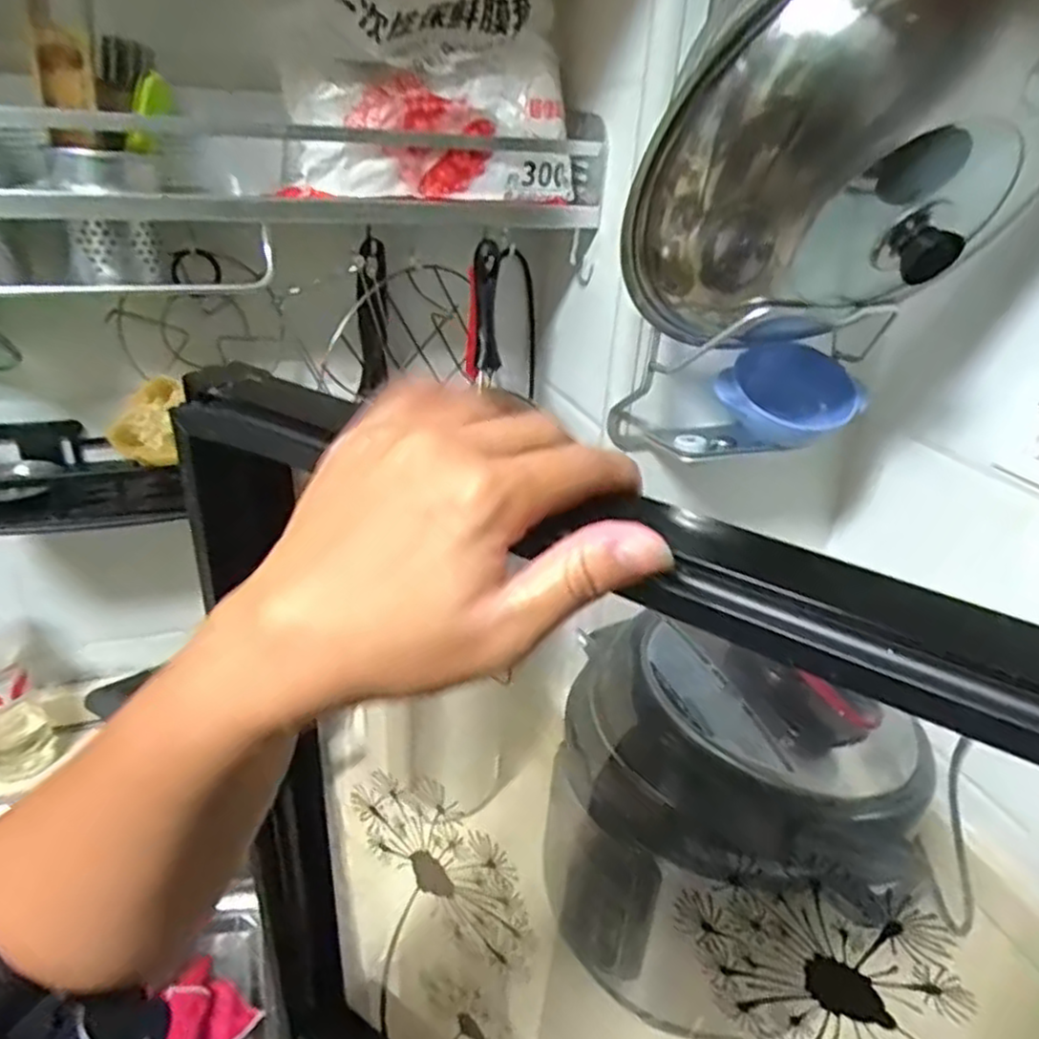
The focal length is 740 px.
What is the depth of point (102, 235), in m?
0.558
